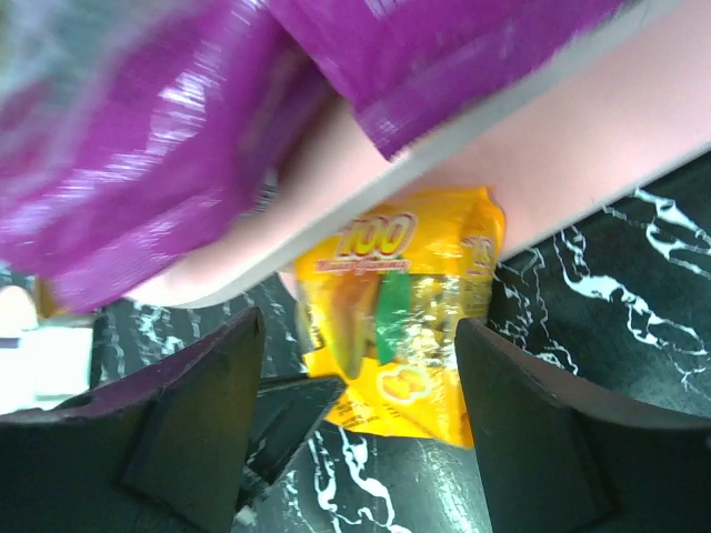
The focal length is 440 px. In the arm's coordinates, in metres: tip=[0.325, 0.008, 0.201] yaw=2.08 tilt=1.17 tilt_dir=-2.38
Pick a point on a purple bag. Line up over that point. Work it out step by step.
Purple bag: at (167, 167)
Spot straight below the gripper: (451, 343)
Offset right in the picture ≈ -0.025 m
Offset up in the picture ≈ 0.041 m
Picture right, in the arm's axes = (cos(yaw), sin(yaw)) = (cos(2.08), sin(2.08)) = (-0.487, 0.873)
Picture up, in the arm's axes = (-sin(yaw), cos(yaw)) = (-0.873, -0.487)
Move = offset right × picture right + offset up × picture up = -0.025 × (-0.487, 0.873) + 0.041 × (-0.873, -0.487) = (-0.024, -0.042) m
New position = tip + move = (0.325, 0.008) + (-0.024, -0.042) = (0.301, -0.034) m
Distance to move = √((-0.024)² + (-0.042)²) = 0.048 m
Lined up to begin with (within 0.02 m)? 0.048 ≥ 0.02, so no
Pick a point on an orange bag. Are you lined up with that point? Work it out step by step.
Orange bag: at (406, 322)
Spot straight below the gripper: (451, 343)
Offset right in the picture ≈ -0.023 m
Offset up in the picture ≈ 0.013 m
Picture right, in the arm's axes = (cos(yaw), sin(yaw)) = (cos(2.08), sin(2.08)) = (-0.487, 0.873)
Picture up, in the arm's axes = (-sin(yaw), cos(yaw)) = (-0.873, -0.487)
Move = offset right × picture right + offset up × picture up = -0.023 × (-0.487, 0.873) + 0.013 × (-0.873, -0.487) = (0.000, -0.026) m
New position = tip + move = (0.325, 0.008) + (0.000, -0.026) = (0.325, -0.018) m
Distance to move = √(0.000² + (-0.026)²) = 0.026 m
Lined up (within 0.02 m)? 0.026 ≥ 0.02, so no
